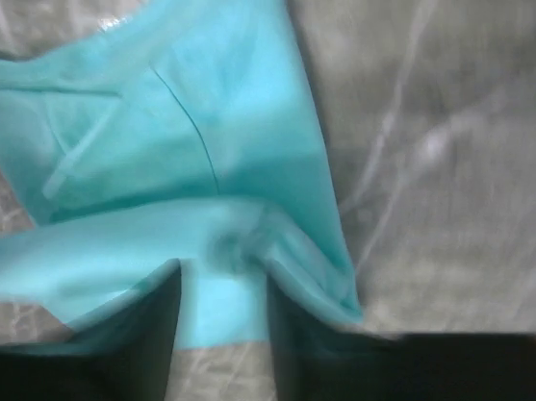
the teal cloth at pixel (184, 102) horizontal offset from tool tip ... 2.6 cm to the left
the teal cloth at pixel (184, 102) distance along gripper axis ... 11.6 cm
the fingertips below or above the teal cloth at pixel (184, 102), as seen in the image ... below
